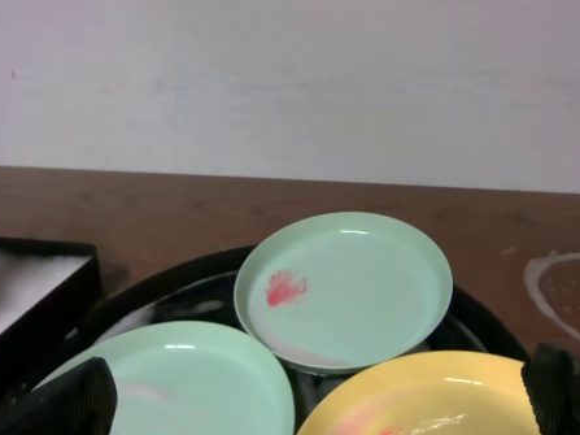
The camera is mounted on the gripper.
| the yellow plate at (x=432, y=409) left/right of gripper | right |
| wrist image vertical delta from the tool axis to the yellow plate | down 14 cm |
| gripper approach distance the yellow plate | 12 cm |
